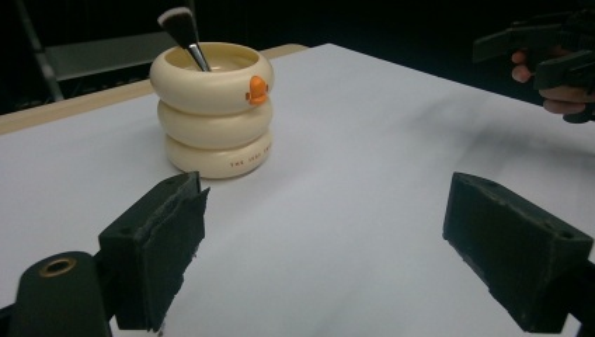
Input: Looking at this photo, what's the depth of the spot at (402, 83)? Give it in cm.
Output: 52.0 cm
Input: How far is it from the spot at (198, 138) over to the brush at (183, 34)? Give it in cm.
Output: 9.3 cm
